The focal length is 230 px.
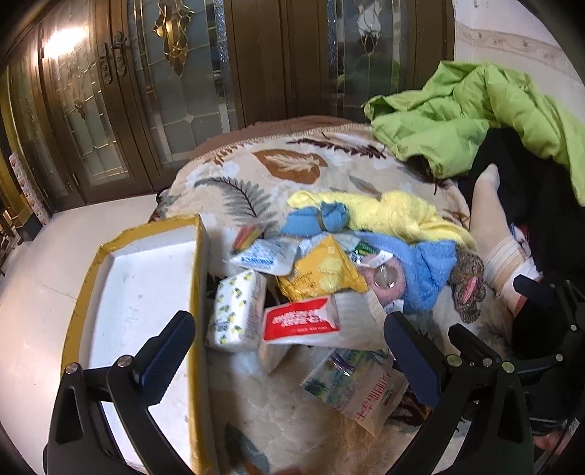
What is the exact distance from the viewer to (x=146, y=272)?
0.836 ft

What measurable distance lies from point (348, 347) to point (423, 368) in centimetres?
9.1

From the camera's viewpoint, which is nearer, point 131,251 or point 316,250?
point 316,250

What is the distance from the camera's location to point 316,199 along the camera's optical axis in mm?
294

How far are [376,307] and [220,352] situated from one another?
0.151m

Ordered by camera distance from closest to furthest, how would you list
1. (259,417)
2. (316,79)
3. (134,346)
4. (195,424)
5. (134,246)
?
(195,424)
(259,417)
(134,346)
(134,246)
(316,79)

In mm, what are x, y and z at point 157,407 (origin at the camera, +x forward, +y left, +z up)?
(146, 127, -154)

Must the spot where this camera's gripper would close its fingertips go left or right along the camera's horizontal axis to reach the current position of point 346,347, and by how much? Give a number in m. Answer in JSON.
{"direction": "right", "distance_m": 0.041}

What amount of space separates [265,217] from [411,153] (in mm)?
288

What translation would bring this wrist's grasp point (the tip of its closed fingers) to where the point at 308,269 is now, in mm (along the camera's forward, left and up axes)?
(80, -17, 13)

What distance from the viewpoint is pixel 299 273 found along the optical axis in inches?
8.34

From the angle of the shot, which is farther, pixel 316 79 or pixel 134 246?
pixel 316 79

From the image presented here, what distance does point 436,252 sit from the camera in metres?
0.200

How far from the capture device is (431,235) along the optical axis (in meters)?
0.226

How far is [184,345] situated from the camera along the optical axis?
8.8 centimetres

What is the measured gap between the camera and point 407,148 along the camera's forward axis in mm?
359

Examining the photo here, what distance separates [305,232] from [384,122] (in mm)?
350

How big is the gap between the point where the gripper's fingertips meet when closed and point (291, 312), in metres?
0.057

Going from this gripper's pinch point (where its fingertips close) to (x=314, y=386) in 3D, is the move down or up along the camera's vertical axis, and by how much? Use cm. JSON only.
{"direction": "down", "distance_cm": 7.9}

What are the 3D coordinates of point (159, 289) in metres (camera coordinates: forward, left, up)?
(0.238, 0.159, -0.051)

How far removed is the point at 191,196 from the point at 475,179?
52.9cm

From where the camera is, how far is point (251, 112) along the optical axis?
869 millimetres

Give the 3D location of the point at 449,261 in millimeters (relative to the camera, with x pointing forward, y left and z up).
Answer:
(194, -168, -15)

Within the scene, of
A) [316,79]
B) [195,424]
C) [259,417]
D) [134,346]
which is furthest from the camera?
[316,79]

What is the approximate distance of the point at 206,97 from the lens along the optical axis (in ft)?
2.694

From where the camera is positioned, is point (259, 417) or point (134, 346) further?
point (134, 346)

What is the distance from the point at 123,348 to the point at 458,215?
20.56 inches
